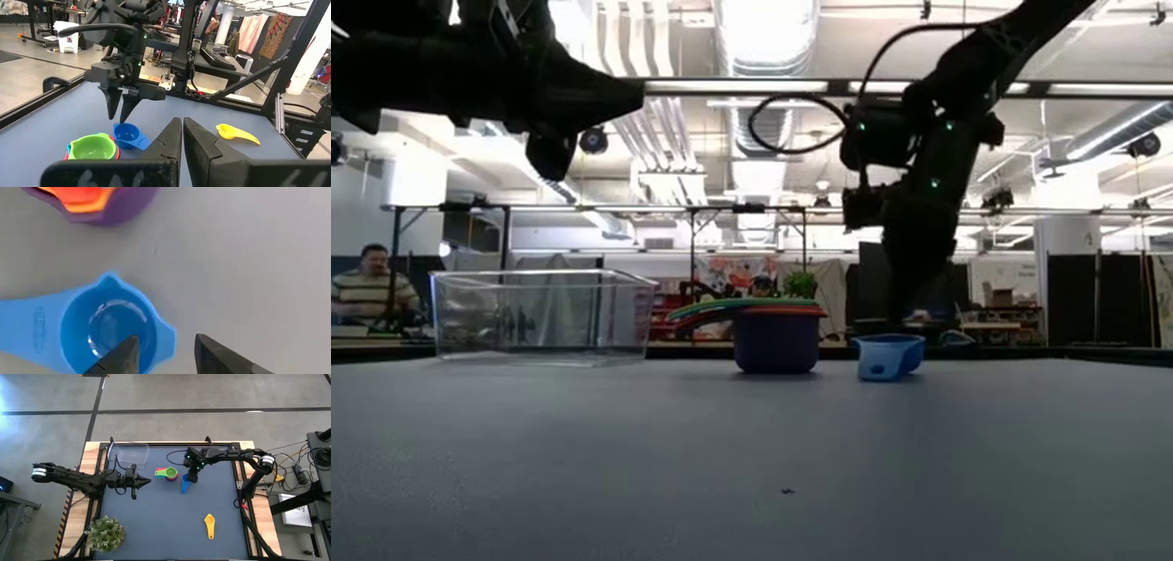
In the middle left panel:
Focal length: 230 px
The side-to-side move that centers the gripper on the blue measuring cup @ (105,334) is 3.7 cm left.
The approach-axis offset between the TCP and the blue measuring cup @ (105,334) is 2.6 cm.
